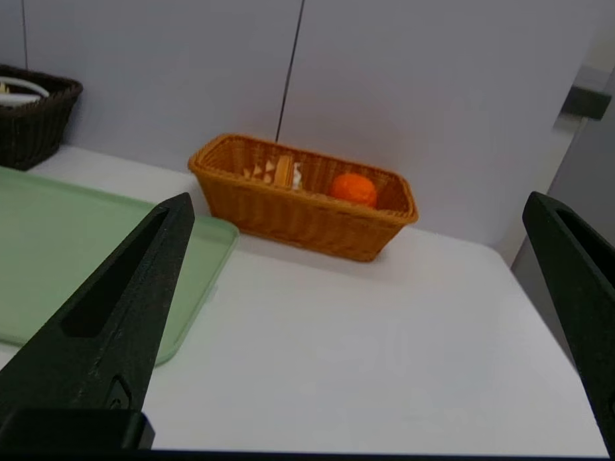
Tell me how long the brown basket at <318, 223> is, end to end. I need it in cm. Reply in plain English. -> That's around 26cm.
